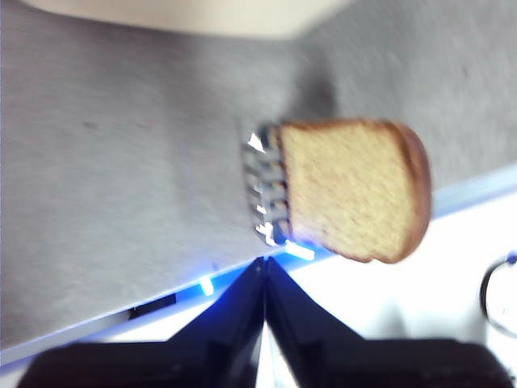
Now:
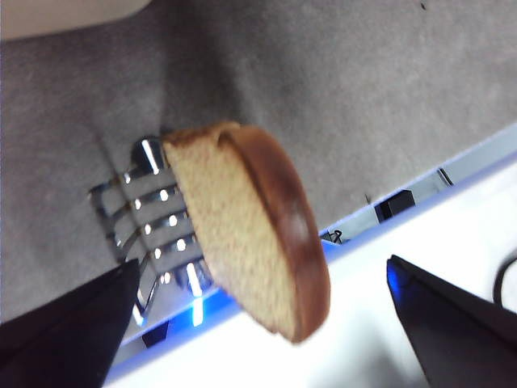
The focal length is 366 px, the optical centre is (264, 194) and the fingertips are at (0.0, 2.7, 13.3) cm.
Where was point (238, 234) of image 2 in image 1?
[361, 190]
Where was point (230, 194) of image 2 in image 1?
[367, 161]
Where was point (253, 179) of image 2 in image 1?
[403, 150]
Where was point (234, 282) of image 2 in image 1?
[332, 230]
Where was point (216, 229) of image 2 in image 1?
[327, 191]
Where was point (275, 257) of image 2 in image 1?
[402, 201]
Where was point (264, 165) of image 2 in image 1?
[413, 142]
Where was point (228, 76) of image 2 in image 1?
[333, 91]
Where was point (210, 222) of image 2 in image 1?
[322, 186]
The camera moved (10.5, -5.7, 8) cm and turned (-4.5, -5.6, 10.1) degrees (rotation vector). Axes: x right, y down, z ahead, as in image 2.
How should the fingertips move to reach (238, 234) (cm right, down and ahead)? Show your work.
Match in image 1: (361, 190)
Lens distortion: small
Corrected for the turn = (361, 190) rotated by (4.5, 5.6, -10.1) degrees = (396, 140)
Parallax in x = 396 − 238 = 158 px
Pixels from centre = 396 − 264 = 132 px
Depth = (focal length × move right − pixels from centre × move ahead) ÷ parallax = (366 × 10.5 − 132 × 8) ÷ 158 = (3843 − 1056) ÷ 158 = 2787 ÷ 158 = 17.6 cm
Right of the camera = (x − centre x) × depth ÷ focal length = (238 − 264) × 17.6 ÷ 366 = -1.3 cm
Down from the camera = (y − centre y) × depth ÷ focal length = (234 − 194) × 17.6 ÷ 366 = 1.9 cm
From the fingertips = (right, down, depth) − fingertips = (-1.3, 1.9, 17.6) − (0.0, 2.7, 13.3) = (-1.3, -0.8, 4.3) cm
Between the fingers? no
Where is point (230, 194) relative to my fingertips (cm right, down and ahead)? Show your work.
Match in image 1: (367, 161)
Lens distortion: small
Corrected for the turn = (367, 161) rotated by (4.5, 5.6, -10.1) degrees = (398, 109)
Parallax in x = 398 − 230 = 168 px
Pixels from centre = 398 − 264 = 134 px
Depth = (focal length × move right − pixels from centre × move ahead) ÷ parallax = (366 × 10.5 − 134 × 8) ÷ 168 = (3843 − 1072) ÷ 168 = 2771 ÷ 168 = 16.5 cm
Right of the camera = (x − centre x) × depth ÷ focal length = (230 − 264) × 16.5 ÷ 366 = -1.5 cm
Down from the camera = (y − centre y) × depth ÷ focal length = (194 − 194) × 16.5 ÷ 366 = 0.0 cm
From the fingertips = (right, down, depth) − fingertips = (-1.5, 0.0, 16.5) − (0.0, 2.7, 13.3) = (-1.5, -2.7, 3.2) cm
Between the fingers? no
